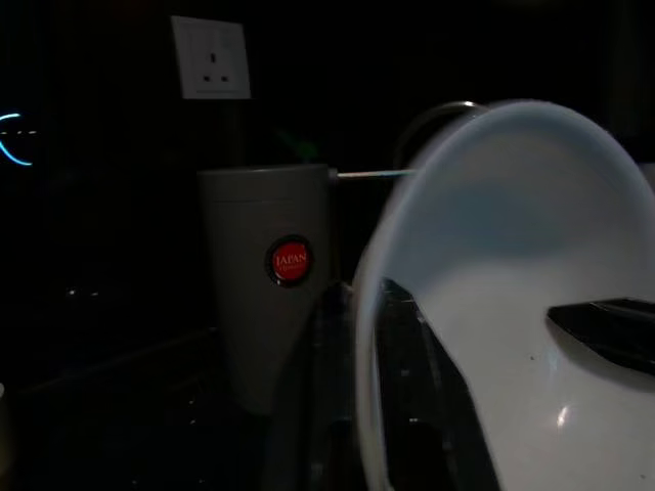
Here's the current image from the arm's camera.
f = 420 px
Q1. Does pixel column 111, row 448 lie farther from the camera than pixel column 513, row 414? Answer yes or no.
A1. Yes.

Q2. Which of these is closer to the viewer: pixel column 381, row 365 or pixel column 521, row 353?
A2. In the depth comparison of pixel column 381, row 365 and pixel column 521, row 353, the closer one is pixel column 381, row 365.

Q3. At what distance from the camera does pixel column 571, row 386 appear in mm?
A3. In this image, the depth of pixel column 571, row 386 is roughly 142 millimetres.

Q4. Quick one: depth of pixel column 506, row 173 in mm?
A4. The scene depth at pixel column 506, row 173 is 124 millimetres.

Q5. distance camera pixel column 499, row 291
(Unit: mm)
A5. Seen from the camera, pixel column 499, row 291 lies at a depth of 143 millimetres.

